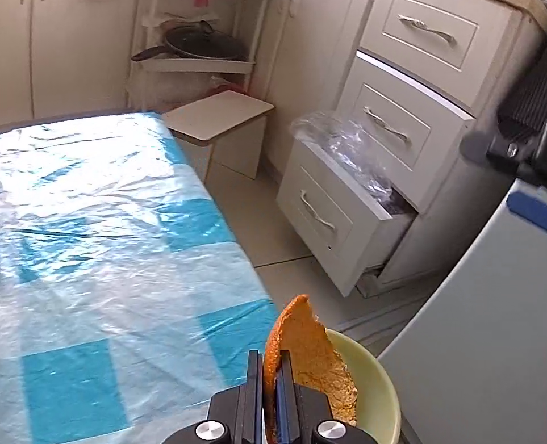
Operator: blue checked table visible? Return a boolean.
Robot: True
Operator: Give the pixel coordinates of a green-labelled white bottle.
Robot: I don't see any green-labelled white bottle in this image.
